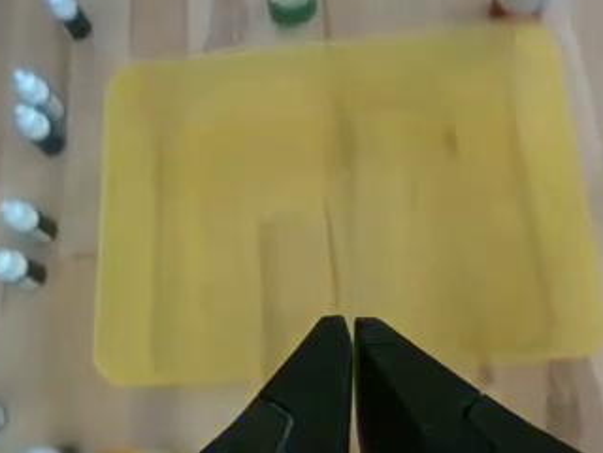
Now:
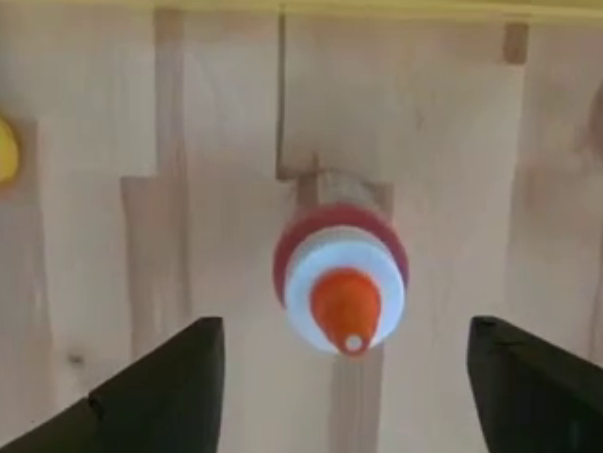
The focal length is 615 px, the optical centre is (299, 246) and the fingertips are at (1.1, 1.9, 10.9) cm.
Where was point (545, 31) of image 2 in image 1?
[503, 365]
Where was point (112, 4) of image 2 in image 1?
[238, 380]
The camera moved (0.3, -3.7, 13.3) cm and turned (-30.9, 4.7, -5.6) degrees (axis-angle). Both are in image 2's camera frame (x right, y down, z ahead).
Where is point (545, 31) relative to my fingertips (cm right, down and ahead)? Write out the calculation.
In image 1: (503, 365)
Lens distortion: small
Without the rotation = (503, 365) rotated by (30.9, -4.7, 5.6) degrees = (458, 42)
Disparity in x = 458 - 545 = -87 px
Pixels from centre = 458 - 299 = 159 px
Depth = (focal length * move right - pixels from centre * move ahead) / disparity = (615 * 0.3 - 159 * 13.3) / (-87) = (184.5 - 2114.7) / (-87) = -1930.2 / (-87) = 22.2 cm
Right of the camera = (x - centre x) * depth / focal length = (545 - 299) * 22.2 / 615 = 8.9 cm
Down from the camera = (y - centre y) * depth / focal length = (31 - 246) * 22.2 / 615 = -7.8 cm
Offset = (right, down, depth) - fingertips = (8.9, -7.8, 22.2) - (1.1, 1.9, 10.9) = (7.8, -9.7, 11.3) cm
Would the fingertips close on that exact spot? no
